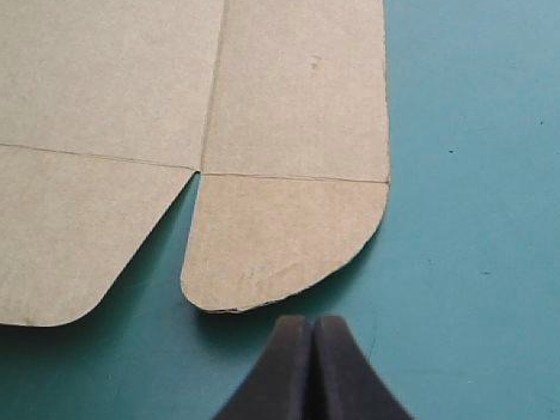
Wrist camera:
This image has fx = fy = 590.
Measured from the camera, the closer of the spot at (x=512, y=13) and the spot at (x=2, y=175) is the spot at (x=2, y=175).
Of the spot at (x=113, y=28) and the spot at (x=85, y=184), the one farther from the camera is the spot at (x=113, y=28).
For the spot at (x=174, y=225) versus the spot at (x=510, y=370), the deeper object is the spot at (x=174, y=225).
The distance from the camera to the spot at (x=522, y=85) is 337 mm.
The spot at (x=174, y=225) and the spot at (x=85, y=184) sit about 49 mm from each other.
Between the spot at (x=512, y=13) and the spot at (x=522, y=85), the distance is 62 mm.
